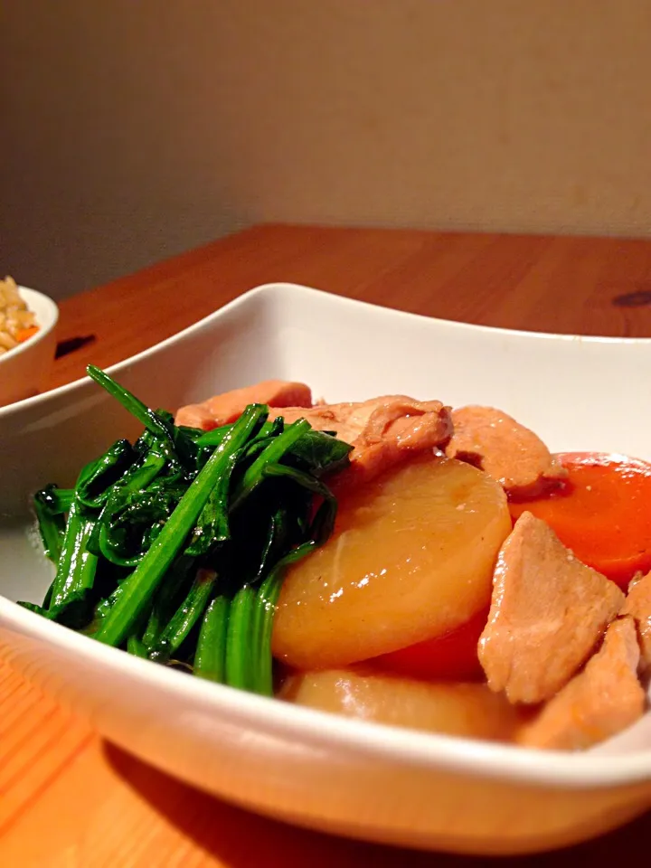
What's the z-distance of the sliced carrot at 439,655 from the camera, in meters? 0.270 meters
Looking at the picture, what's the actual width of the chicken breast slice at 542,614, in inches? 1.0 inches
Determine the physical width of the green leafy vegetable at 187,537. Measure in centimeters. 8.3 centimeters
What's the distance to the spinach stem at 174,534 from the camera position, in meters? 0.273 meters
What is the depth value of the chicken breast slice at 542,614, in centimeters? 26.5 centimeters
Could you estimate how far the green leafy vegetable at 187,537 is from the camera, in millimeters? 274 millimeters
